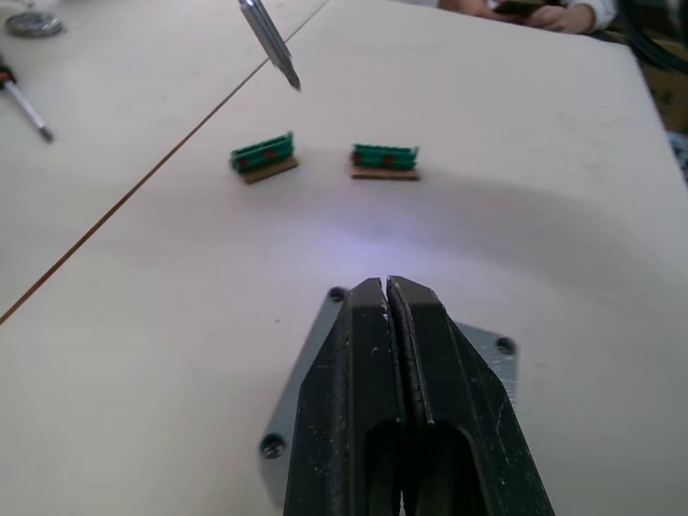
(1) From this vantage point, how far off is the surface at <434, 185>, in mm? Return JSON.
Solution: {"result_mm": 310}
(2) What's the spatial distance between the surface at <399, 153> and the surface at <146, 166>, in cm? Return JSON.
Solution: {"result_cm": 18.0}
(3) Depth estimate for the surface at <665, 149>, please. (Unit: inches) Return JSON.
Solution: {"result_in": 14.8}
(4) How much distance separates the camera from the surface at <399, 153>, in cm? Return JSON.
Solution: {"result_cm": 30.6}
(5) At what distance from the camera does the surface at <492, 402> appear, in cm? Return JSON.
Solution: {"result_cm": 6.2}
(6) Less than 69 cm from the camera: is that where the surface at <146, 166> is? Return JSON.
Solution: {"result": true}
